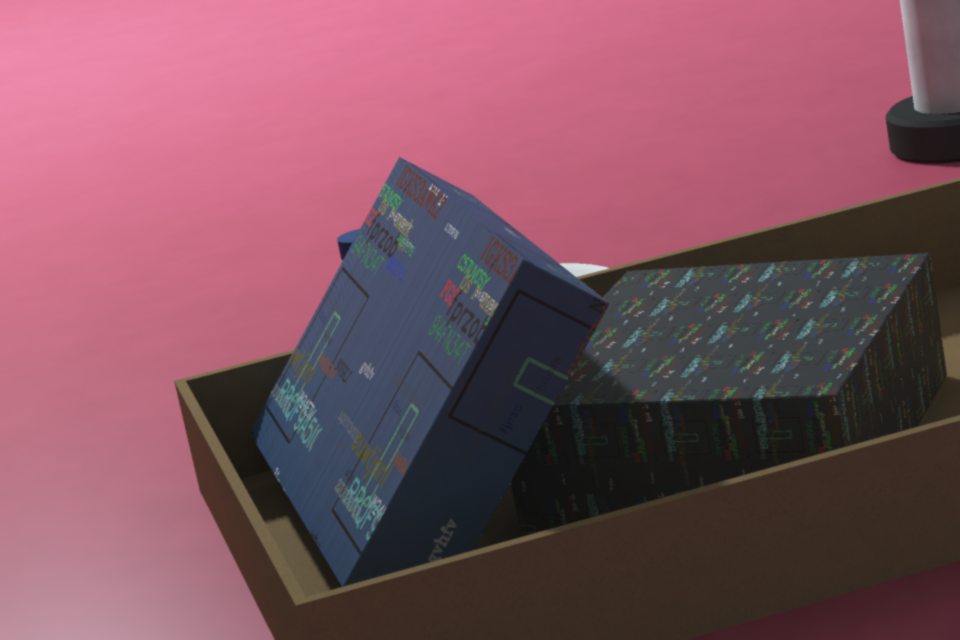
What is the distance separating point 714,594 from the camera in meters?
1.289

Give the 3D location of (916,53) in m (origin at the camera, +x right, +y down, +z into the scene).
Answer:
(0.345, -0.211, 2.029)

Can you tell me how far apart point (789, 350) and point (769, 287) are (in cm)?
11.9

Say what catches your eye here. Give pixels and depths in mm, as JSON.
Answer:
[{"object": "box", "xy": [422, 378], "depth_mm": 1370}]

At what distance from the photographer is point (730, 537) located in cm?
128.3

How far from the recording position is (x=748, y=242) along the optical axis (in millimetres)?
1676

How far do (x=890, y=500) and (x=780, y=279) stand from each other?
0.897 ft

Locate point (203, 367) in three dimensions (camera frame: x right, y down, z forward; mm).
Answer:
(-202, 35, 1873)

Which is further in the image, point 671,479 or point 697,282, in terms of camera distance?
point 697,282

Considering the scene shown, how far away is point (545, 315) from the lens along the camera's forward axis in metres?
1.328

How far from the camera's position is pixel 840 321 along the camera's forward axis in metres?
1.454

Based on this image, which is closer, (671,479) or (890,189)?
(671,479)

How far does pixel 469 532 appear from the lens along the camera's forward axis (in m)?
1.348

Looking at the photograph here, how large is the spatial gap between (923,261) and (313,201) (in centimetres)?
85.9

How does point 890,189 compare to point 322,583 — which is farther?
point 890,189

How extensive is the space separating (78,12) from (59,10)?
58 mm

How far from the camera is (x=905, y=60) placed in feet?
7.786

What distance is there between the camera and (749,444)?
1.373m
